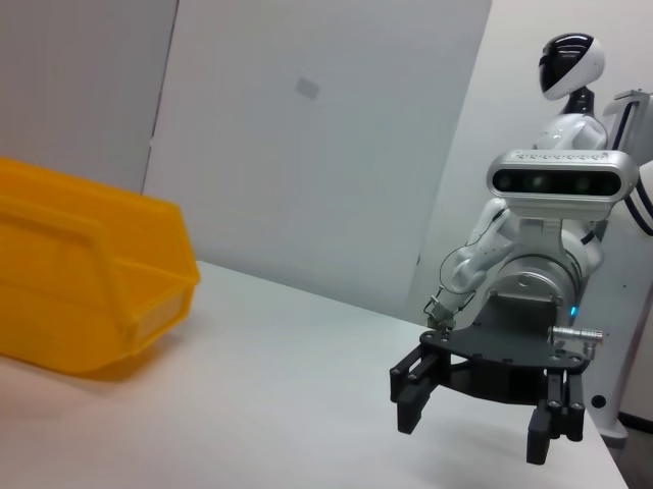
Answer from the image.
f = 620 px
Q: I want the one farther from the camera, the spot at pixel column 354, row 229 or the spot at pixel column 449, row 216. Return JSON.
A: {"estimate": "spot at pixel column 449, row 216"}
Q: Depth ordering question: the spot at pixel column 351, row 374 in front of the spot at pixel column 234, row 223 relative to the camera? Return JSON.
A: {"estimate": true}
Q: How far away does the spot at pixel column 289, row 248 sit from the point where this was shot? (in inches) Return JSON.
A: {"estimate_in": 34.3}
Q: Quick one: the spot at pixel column 397, row 349 nearer the lens than the spot at pixel column 177, row 320? Return JSON.
A: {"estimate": false}
